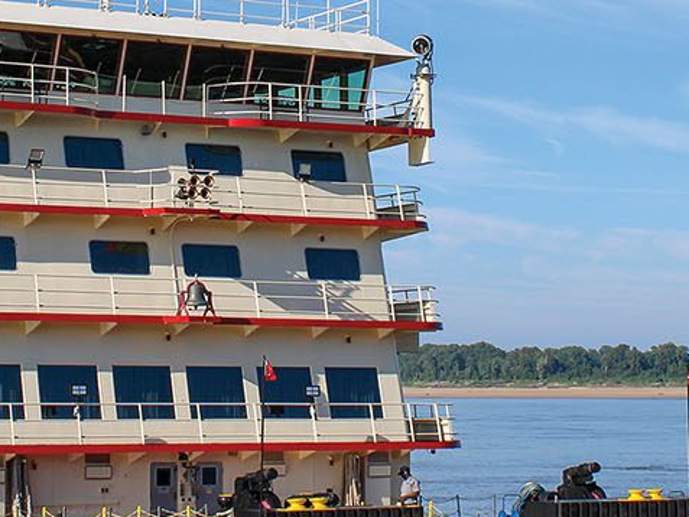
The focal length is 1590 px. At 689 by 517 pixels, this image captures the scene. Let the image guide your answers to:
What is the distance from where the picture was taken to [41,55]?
28800mm

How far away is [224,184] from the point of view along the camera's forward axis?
2941cm

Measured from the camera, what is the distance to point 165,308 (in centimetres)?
2863

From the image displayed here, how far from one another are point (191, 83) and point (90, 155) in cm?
280

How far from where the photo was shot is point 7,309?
89.5 feet

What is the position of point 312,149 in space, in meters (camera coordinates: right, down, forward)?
(-0.62, -2.08, 30.44)

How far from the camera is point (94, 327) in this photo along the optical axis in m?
28.0

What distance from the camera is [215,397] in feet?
94.2

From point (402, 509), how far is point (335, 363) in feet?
16.8

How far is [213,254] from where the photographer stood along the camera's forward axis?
2941 cm

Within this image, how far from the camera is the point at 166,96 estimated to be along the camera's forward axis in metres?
30.1

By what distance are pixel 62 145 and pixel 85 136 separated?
46 cm

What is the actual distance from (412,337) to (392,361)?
66 cm

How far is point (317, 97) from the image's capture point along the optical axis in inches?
1213

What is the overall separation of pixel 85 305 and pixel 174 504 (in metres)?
3.90

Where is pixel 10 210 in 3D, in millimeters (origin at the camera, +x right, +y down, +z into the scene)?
(-5822, -848, 27409)

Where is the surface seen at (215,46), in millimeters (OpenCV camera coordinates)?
(-2410, -3946, 29637)

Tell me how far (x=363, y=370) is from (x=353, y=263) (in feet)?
6.81
